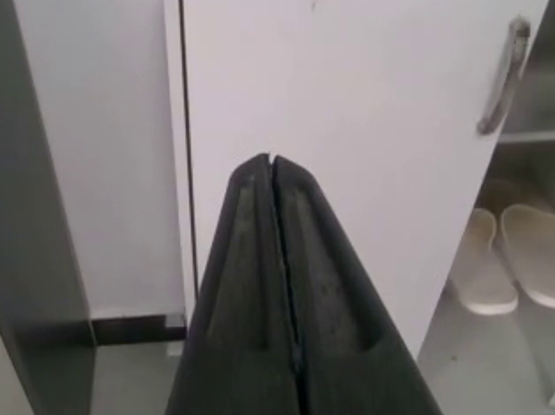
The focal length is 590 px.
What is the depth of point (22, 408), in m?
0.640
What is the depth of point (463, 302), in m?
0.626
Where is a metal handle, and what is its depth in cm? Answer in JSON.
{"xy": [515, 52], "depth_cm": 38.5}
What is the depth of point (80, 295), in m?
0.883
